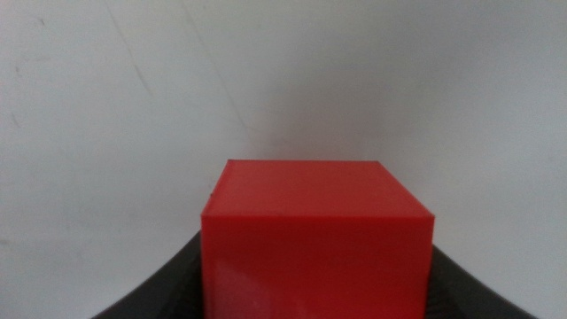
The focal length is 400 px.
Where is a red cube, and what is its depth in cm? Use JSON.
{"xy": [315, 239], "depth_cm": 8.1}
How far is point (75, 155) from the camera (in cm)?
14.4
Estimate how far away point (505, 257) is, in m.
0.156
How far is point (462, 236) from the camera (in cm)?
15.4
